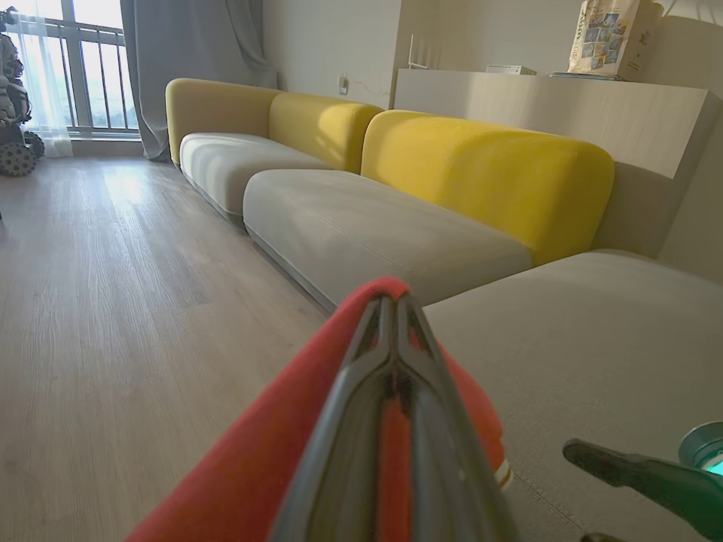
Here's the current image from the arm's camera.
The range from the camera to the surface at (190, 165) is 219 cm.
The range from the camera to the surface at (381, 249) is 96 cm.
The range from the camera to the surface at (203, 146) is 210 cm.
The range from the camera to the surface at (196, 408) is 88 cm.
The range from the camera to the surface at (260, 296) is 133 cm.
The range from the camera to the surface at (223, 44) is 300 cm.
